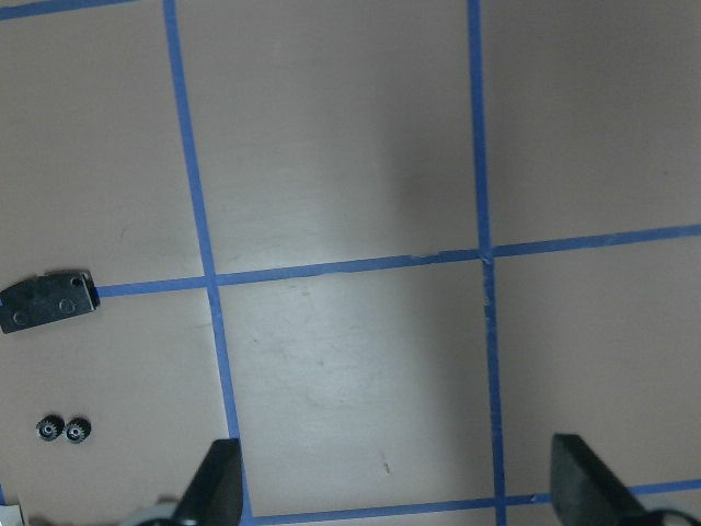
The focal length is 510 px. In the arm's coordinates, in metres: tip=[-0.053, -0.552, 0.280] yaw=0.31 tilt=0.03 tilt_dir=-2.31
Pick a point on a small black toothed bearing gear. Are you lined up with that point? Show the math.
Small black toothed bearing gear: at (49, 427)
Spot straight below the gripper: (379, 287)
Offset right in the picture: about -0.311 m
Offset up in the picture: about -0.127 m
Picture right, in the arm's axes = (cos(yaw), sin(yaw)) = (cos(0.31), sin(0.31)) = (0.952, 0.305)
Picture up, in the arm's axes = (-sin(yaw), cos(yaw)) = (-0.305, 0.952)
Move = offset right * picture right + offset up * picture up = -0.311 * (0.952, 0.305) + (-0.127) * (-0.305, 0.952) = (-0.257, -0.216) m
Target = tip + move = (-0.053, -0.552) + (-0.257, -0.216) = (-0.310, -0.768) m
Distance to move = sqrt((-0.257)^2 + (-0.216)^2) = 0.336 m
Lined up (within 0.02 m)? 0.336 >= 0.02, so no
